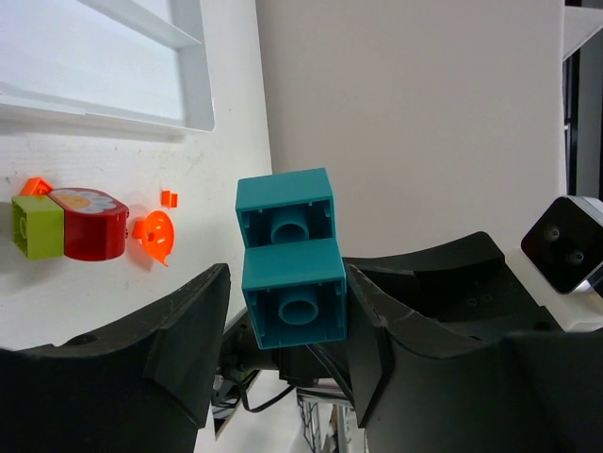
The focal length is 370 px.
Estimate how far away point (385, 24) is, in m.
0.695
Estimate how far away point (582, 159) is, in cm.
296.3
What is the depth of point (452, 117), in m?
0.695
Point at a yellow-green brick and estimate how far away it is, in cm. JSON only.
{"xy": [39, 219], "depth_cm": 21.7}
